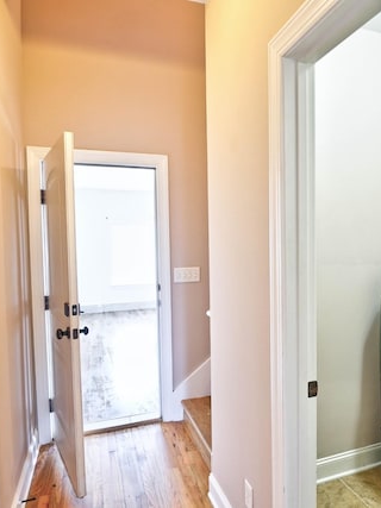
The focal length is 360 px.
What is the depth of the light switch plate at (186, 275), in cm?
295.9
